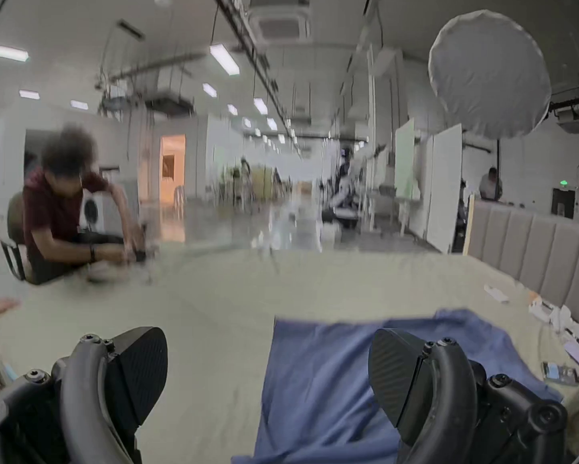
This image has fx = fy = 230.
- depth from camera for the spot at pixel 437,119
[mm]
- Maybe 5464 millimeters.
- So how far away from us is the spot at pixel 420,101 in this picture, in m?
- Its depth is about 5.372 meters.
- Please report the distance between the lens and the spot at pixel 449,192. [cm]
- Roughly 264.5 centimeters from the viewpoint.
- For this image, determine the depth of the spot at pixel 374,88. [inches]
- Roughly 207.5 inches.
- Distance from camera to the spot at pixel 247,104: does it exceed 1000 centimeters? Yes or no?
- No.
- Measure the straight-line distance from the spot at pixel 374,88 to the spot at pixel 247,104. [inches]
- That's roughly 163.1 inches.
